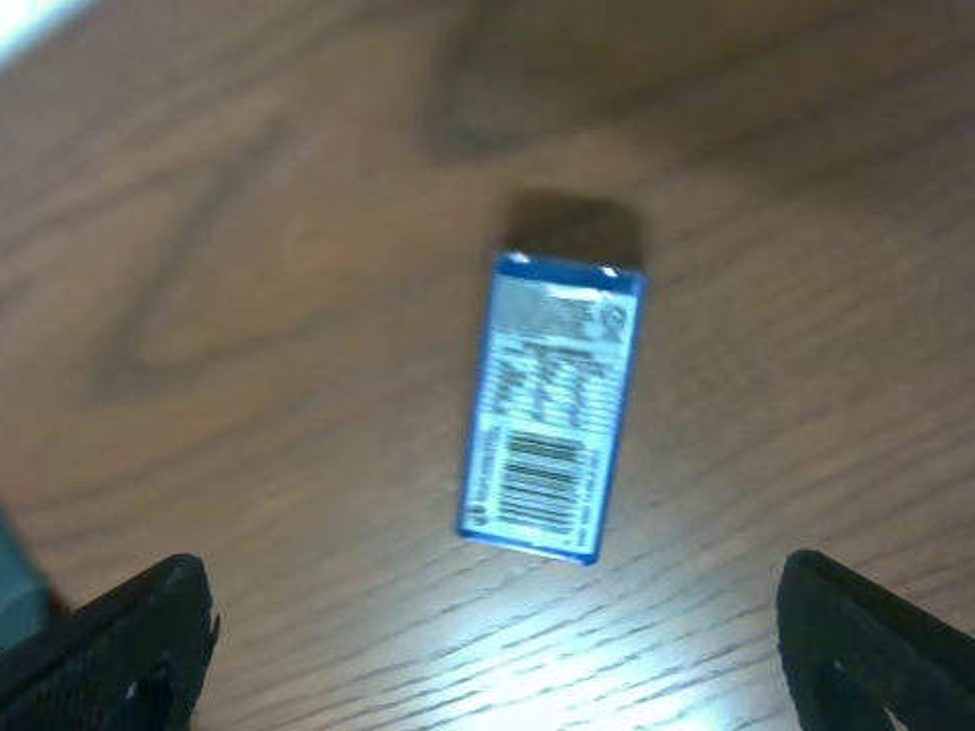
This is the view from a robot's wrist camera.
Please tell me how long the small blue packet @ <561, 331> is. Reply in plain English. The actual length of the small blue packet @ <561, 331> is close to 3.0 in.
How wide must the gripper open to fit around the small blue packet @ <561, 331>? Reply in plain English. The real width of the small blue packet @ <561, 331> is roughly 1.4 in.
